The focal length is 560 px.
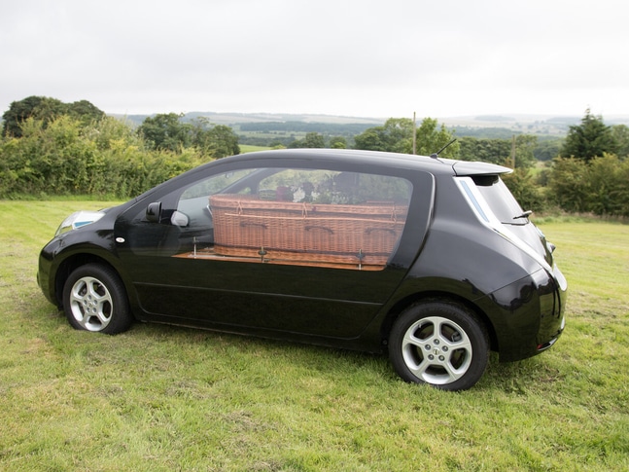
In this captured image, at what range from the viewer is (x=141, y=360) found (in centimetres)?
428

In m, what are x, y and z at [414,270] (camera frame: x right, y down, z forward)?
(0.69, 0.23, 3.89)

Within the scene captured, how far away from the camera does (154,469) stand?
9.42ft

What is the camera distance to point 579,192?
43236mm

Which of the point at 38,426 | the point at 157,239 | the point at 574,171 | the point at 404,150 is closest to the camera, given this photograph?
the point at 38,426

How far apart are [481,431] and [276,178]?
7.73 ft

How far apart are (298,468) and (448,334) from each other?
151 cm

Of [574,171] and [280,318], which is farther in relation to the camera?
[574,171]

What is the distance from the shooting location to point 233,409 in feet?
11.6

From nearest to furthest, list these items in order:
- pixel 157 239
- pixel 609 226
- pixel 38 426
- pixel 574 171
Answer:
pixel 38 426, pixel 157 239, pixel 609 226, pixel 574 171

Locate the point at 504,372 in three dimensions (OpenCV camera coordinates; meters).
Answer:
(1.43, 1.02, 4.25)

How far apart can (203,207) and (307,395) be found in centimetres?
174

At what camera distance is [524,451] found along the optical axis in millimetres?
3120

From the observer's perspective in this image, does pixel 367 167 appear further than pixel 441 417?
Yes

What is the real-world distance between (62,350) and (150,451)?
1789 mm

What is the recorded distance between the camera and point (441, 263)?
3.83m

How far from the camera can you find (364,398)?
3750 millimetres

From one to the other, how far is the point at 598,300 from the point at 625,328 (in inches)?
43.5

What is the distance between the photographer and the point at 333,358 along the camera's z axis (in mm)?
4461

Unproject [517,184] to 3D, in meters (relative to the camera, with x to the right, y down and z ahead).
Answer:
(14.72, -3.73, 40.92)

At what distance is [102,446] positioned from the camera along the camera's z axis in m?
3.07

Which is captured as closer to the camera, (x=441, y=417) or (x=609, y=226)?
(x=441, y=417)

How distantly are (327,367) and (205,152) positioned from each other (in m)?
25.8
